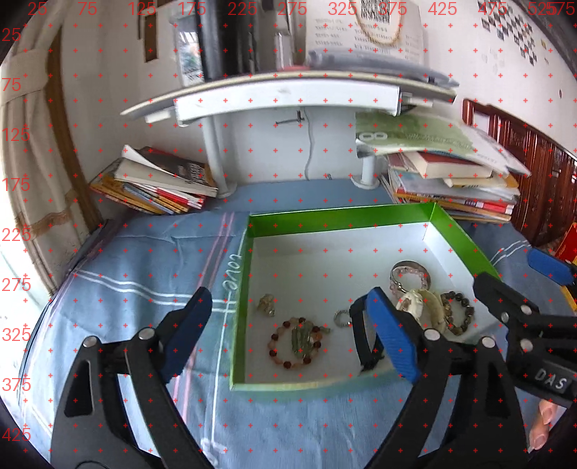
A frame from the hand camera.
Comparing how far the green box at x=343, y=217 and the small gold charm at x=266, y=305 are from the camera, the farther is the green box.
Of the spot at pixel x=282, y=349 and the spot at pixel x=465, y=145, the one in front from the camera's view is the spot at pixel x=282, y=349.
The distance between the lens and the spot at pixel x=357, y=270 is 285 millimeters.
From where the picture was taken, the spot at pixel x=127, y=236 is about 379 millimeters away.
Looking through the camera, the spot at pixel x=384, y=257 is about 298 millimeters away.
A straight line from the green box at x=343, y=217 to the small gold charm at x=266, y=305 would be 146 millimeters long.
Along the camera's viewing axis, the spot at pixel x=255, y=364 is 190 millimeters out.
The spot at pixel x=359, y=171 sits 551 millimeters from the camera.
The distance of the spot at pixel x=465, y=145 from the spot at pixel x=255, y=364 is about 408 millimeters.
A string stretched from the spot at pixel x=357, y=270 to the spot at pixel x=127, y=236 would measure 446 millimeters.
